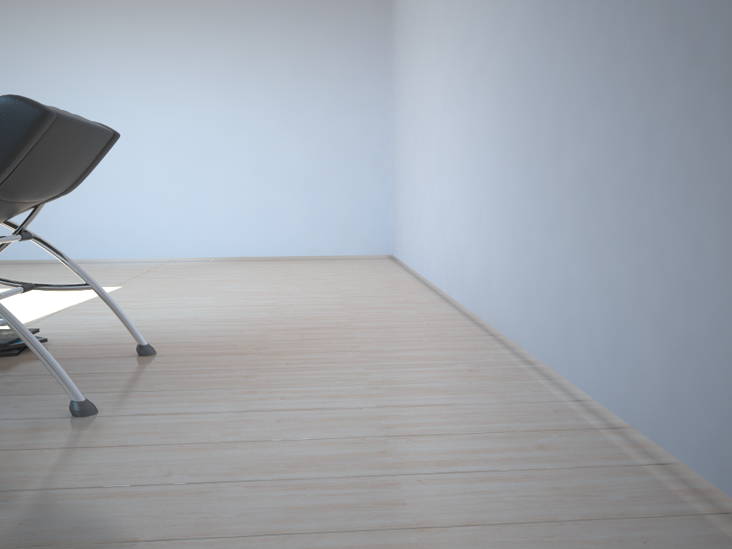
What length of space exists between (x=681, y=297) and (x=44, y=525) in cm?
145

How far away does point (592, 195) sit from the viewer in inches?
76.9

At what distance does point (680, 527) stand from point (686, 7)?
1107mm

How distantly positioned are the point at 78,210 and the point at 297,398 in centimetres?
532

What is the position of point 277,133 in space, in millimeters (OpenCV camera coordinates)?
(-906, -1431, 6667)

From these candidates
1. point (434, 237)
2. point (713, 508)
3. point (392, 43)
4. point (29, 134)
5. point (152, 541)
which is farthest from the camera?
point (392, 43)

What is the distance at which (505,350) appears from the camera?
2.78 m

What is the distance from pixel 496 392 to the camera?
7.13 feet

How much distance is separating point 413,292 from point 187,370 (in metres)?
2.23

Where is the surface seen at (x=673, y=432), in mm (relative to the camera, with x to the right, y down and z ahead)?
(720, 371, 1532)

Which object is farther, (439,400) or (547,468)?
(439,400)

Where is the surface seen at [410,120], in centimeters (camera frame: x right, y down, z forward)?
(37, -129, 549)

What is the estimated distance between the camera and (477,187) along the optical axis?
130 inches

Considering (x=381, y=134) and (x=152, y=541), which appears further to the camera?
(x=381, y=134)

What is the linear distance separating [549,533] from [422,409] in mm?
774

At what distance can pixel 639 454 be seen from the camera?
1.65m

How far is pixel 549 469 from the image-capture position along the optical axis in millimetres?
1562

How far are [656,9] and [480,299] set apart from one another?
1870mm

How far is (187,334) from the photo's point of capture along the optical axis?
314 centimetres

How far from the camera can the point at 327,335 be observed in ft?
10.2

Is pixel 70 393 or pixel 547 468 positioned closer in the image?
pixel 547 468

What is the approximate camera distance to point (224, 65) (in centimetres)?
655

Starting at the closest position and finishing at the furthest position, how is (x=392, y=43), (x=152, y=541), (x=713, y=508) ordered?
1. (x=152, y=541)
2. (x=713, y=508)
3. (x=392, y=43)
